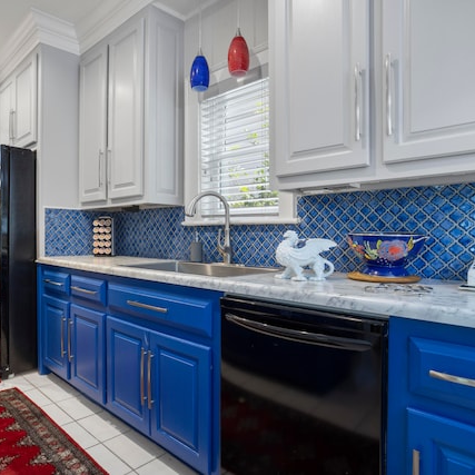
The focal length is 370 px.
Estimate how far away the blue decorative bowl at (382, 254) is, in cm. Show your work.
Endpoints: (346, 238), (428, 238)
Actual span ≈ 30.6 cm
Span in pixels = 428 − 346 = 82 px
Depth = focal length × actual span ÷ span in pixels = 370 × 30.6 ÷ 82 = 138.1 cm
